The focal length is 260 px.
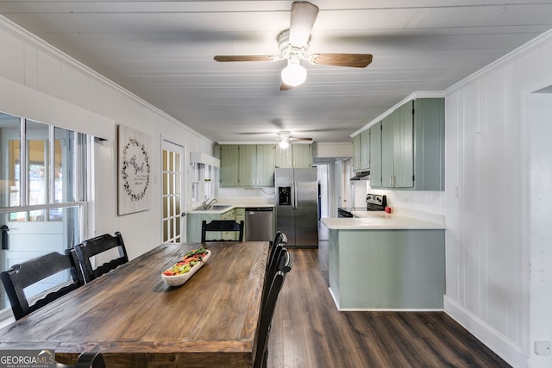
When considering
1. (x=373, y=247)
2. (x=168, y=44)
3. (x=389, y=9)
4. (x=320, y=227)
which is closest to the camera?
(x=389, y=9)

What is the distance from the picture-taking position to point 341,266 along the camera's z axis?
272 centimetres

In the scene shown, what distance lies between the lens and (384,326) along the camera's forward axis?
2.44m

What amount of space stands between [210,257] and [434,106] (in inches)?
105

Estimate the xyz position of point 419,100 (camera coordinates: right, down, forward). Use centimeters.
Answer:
(151, -88, 273)

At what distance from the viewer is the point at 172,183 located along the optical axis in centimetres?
376

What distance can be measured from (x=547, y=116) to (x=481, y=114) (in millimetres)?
463

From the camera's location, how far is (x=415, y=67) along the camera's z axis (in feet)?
6.84

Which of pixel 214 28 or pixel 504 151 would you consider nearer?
pixel 214 28

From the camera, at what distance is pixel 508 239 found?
1938mm

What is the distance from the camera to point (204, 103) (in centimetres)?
298

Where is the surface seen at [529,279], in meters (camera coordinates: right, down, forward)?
(1.73, 0.66, 1.78)

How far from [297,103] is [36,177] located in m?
2.41

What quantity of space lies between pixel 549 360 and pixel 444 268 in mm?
1000

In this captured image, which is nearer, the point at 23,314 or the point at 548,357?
the point at 23,314

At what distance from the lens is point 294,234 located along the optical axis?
17.6 feet

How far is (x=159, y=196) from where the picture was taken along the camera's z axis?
3.24 meters

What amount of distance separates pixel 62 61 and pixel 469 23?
264 centimetres

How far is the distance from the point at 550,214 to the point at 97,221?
132 inches

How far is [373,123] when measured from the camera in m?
3.92

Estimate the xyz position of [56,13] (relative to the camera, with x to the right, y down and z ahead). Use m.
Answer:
(-1.17, -0.91, 1.38)

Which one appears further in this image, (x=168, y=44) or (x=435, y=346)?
(x=435, y=346)

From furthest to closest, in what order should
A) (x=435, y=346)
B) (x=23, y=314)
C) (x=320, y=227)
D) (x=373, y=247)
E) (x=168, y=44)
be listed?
1. (x=320, y=227)
2. (x=373, y=247)
3. (x=435, y=346)
4. (x=168, y=44)
5. (x=23, y=314)
